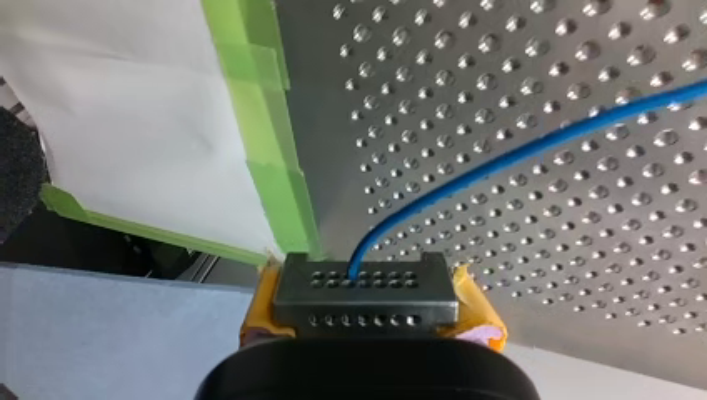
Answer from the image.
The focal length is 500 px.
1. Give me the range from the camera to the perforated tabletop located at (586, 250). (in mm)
Around 296 mm.
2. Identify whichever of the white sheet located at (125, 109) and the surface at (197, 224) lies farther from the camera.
The surface at (197, 224), it's more distant.
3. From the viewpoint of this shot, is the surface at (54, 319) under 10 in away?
no
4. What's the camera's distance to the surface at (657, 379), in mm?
About 380 mm from the camera.
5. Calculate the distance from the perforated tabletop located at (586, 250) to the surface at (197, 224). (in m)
0.317 m or so.
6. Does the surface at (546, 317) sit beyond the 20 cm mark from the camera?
yes
